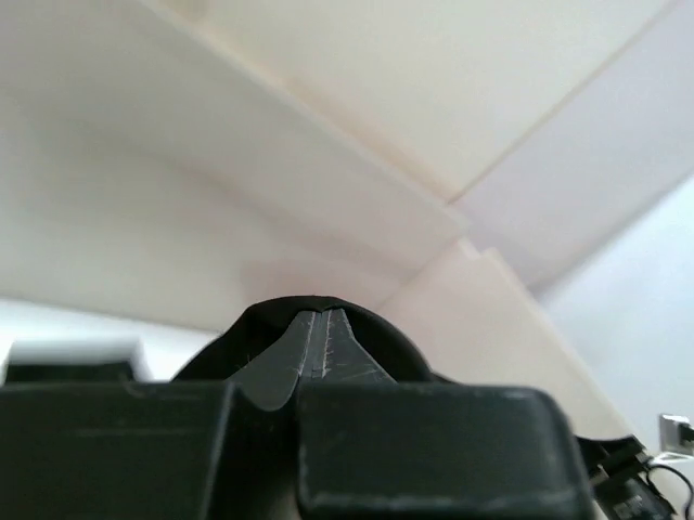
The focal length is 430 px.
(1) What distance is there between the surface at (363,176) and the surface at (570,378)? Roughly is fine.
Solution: I get 0.54 m.
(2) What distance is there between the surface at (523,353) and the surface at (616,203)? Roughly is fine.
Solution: I get 0.65 m.
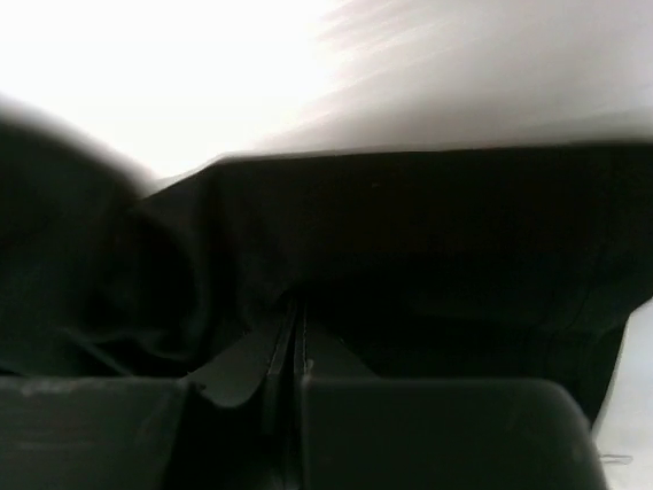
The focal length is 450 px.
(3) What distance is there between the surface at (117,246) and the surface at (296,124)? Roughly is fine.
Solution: I get 0.07 m.
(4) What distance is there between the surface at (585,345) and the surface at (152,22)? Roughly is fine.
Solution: I get 0.15 m.
